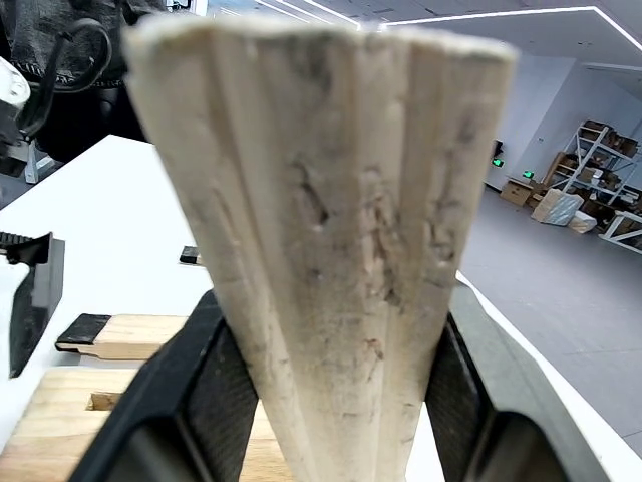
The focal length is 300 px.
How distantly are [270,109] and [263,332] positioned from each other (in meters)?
0.042

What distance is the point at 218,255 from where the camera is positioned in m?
0.055

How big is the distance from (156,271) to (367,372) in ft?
1.226

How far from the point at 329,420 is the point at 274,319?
36 mm

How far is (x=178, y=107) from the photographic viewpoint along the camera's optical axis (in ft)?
0.138

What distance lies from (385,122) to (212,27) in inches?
0.99

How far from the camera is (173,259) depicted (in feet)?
1.312

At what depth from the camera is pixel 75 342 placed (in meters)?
0.243

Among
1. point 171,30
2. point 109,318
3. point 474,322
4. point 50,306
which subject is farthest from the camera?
point 109,318

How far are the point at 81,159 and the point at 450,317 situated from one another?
30.16 inches

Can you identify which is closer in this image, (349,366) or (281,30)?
(281,30)

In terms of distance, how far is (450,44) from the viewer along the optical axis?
0.041 meters

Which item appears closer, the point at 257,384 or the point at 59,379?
the point at 257,384

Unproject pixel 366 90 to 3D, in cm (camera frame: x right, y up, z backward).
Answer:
(0.5, 2.2, -4.1)

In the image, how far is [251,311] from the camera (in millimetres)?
60

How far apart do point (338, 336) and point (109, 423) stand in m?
0.042

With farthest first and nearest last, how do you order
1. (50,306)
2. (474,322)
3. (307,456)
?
1. (50,306)
2. (307,456)
3. (474,322)

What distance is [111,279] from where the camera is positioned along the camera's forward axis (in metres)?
0.342

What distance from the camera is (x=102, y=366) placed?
9.97 inches

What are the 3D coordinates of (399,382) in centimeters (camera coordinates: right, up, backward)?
(1.7, -2.9, -7.0)

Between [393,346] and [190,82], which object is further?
[393,346]

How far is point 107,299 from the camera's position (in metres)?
0.316

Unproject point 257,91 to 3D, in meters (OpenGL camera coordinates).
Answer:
(-0.009, 0.022, -0.041)
